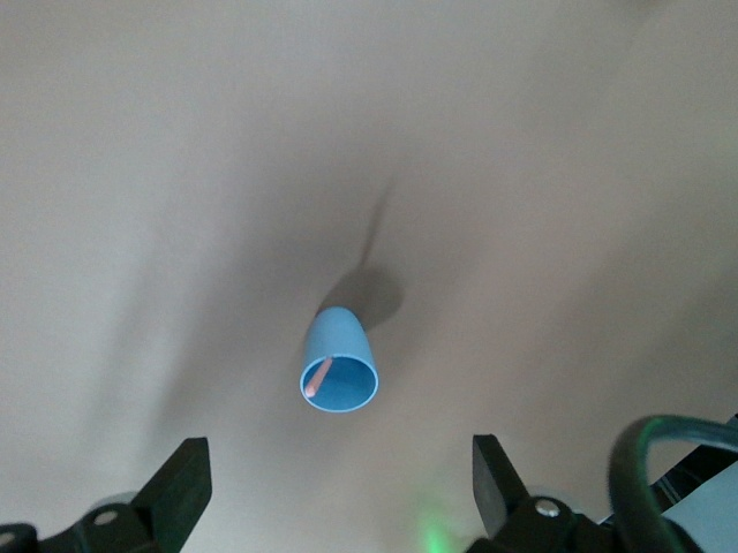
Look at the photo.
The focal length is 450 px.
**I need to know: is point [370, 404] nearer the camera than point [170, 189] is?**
No

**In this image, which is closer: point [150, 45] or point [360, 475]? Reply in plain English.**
point [150, 45]

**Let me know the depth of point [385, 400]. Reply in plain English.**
610 millimetres, roughly.

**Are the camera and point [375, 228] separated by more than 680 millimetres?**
No

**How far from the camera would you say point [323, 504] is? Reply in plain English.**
About 708 millimetres from the camera.

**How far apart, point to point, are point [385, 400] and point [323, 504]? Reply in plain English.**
238 millimetres or so.

